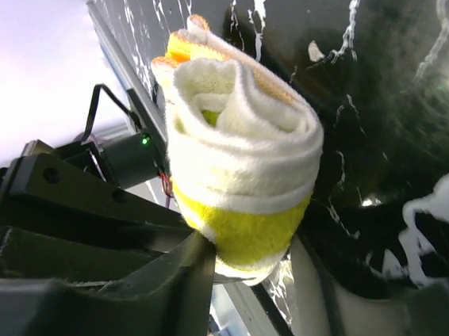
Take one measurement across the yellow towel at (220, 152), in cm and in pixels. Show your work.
Actual size ≈ 5.7 cm
Endpoints: (179, 206), (279, 78)
Apparent size = √((279 - 179)² + (206 - 78)²) = 162 px
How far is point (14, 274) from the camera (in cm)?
12.1
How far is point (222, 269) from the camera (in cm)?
13.2
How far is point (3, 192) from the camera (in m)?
0.13
